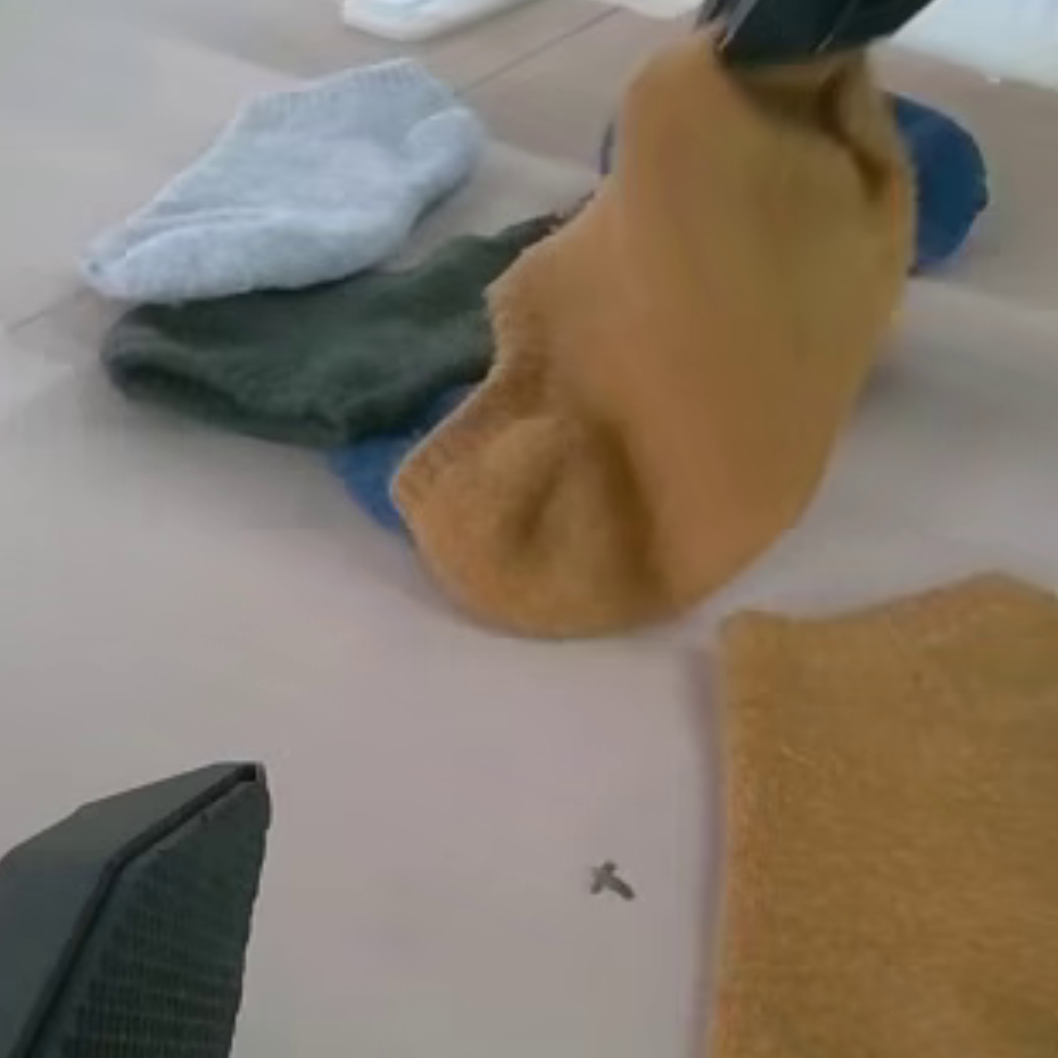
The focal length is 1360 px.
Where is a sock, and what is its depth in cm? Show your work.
Location: (687, 336)
Edge pixels: (529, 632), (826, 59)
Apparent size = √((826 − 529)² + (632 − 59)²) = 645 px
True size ≈ 11.4 cm
Depth = focal length × true size ÷ apparent size = 1360 × 11.4 ÷ 645 = 24.0 cm
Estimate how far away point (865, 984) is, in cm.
20.3
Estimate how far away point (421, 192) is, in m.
0.402
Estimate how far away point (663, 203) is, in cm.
23.4
